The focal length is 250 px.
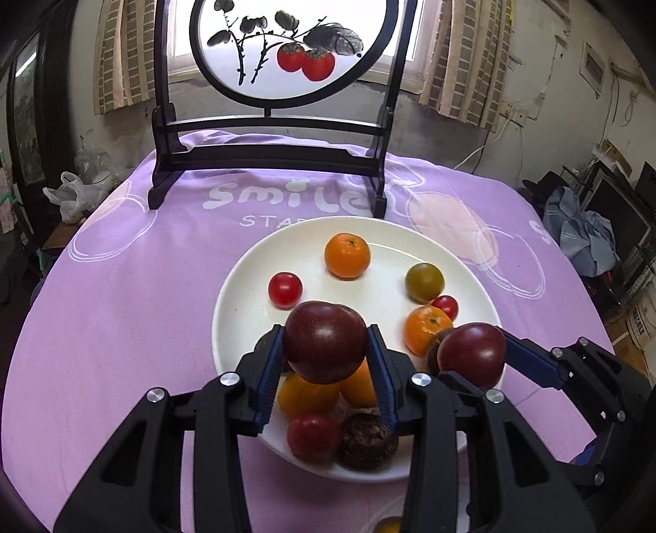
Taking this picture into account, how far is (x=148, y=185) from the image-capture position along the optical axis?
33.5 centimetres

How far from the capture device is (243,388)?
7.5cm

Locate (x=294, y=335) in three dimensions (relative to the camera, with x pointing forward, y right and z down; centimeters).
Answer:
(10.6, -1.3, 2.8)

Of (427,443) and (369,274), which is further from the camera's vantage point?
(369,274)

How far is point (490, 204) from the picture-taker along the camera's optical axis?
0.409m

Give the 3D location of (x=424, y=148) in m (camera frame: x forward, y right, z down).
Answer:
(0.930, 0.430, -0.520)

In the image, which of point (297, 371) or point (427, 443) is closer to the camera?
point (427, 443)

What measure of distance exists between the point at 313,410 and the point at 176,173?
1.364 ft

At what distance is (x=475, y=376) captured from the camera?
0.098 metres

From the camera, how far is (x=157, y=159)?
0.985ft

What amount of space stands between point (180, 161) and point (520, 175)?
55.81 inches

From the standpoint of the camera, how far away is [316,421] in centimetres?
12.5

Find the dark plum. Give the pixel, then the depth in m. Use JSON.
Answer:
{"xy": [325, 342], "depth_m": 0.103}

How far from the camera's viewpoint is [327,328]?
0.105 m

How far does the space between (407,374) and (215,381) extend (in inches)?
2.67

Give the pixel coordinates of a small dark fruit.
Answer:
[263,341]

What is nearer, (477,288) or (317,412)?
(317,412)

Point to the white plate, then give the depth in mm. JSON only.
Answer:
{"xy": [246, 279], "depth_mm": 217}

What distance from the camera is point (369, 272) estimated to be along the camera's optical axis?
10.32 inches

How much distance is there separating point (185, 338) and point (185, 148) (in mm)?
355
